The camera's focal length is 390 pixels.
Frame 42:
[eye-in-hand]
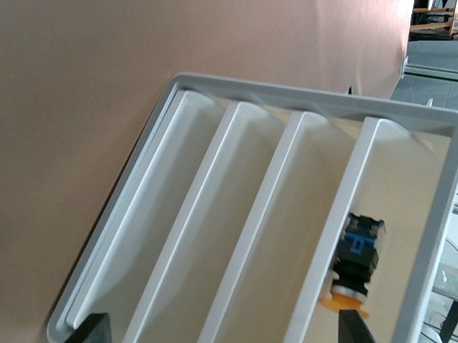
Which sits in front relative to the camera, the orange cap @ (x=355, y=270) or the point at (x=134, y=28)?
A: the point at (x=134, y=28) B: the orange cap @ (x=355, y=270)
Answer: B
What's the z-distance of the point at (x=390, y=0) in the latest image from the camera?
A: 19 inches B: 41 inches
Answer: B
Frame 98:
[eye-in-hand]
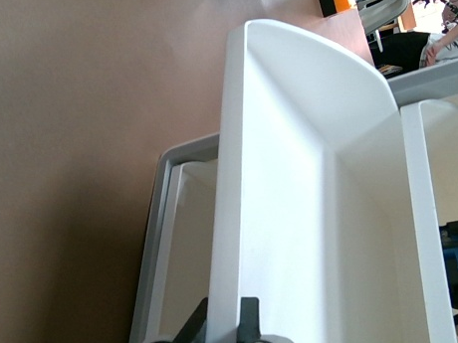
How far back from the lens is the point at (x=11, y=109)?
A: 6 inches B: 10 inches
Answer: B
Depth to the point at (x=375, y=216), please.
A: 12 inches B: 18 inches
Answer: A
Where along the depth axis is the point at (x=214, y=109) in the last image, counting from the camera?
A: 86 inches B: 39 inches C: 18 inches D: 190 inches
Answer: C
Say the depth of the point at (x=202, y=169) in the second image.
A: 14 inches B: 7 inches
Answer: A
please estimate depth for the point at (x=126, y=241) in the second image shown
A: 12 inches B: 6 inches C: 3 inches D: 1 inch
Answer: A
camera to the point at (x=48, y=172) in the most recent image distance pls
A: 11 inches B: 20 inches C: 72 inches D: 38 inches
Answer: A
